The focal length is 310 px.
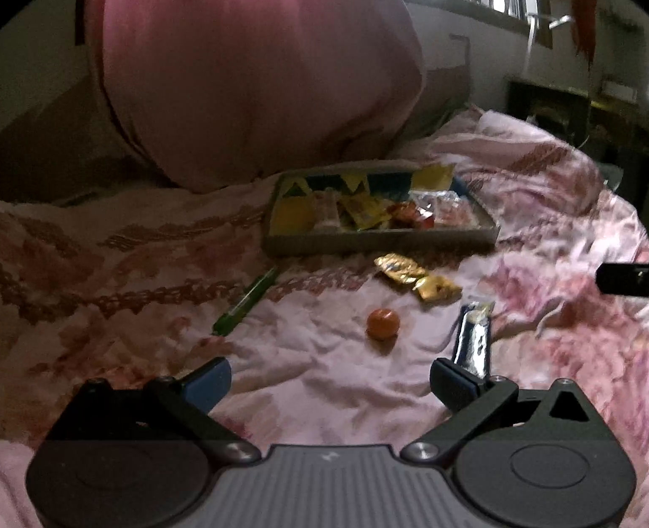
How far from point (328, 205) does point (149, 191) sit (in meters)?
0.436

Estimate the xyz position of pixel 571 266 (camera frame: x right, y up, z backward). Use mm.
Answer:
(400, 3, -393)

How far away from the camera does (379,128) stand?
0.765 metres

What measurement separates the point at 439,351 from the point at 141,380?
30.4cm

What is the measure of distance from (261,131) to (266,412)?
71.3cm

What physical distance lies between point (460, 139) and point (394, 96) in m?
0.211

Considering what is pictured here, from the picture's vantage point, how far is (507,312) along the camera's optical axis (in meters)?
0.323

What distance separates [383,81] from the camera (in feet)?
2.368

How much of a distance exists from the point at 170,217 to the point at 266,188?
193mm

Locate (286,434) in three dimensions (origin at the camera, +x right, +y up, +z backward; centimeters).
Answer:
(-3.1, -13.7, -22.6)

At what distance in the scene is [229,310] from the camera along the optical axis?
336 millimetres

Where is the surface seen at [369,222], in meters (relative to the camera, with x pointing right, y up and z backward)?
(0.069, 0.063, -0.473)

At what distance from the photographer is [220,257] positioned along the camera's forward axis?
433mm

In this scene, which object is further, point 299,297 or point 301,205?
point 301,205

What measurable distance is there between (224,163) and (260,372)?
2.053 feet

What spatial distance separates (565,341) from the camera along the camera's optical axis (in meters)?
0.277

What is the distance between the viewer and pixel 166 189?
2.093 feet

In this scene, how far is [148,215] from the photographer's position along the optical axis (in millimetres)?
547

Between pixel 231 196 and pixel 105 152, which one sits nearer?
pixel 231 196

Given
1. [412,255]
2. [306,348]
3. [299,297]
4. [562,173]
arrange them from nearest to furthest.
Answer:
[306,348], [299,297], [412,255], [562,173]

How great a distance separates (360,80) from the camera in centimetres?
71.8

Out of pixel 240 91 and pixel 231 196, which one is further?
pixel 240 91

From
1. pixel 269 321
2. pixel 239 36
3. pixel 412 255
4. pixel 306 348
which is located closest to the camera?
pixel 306 348
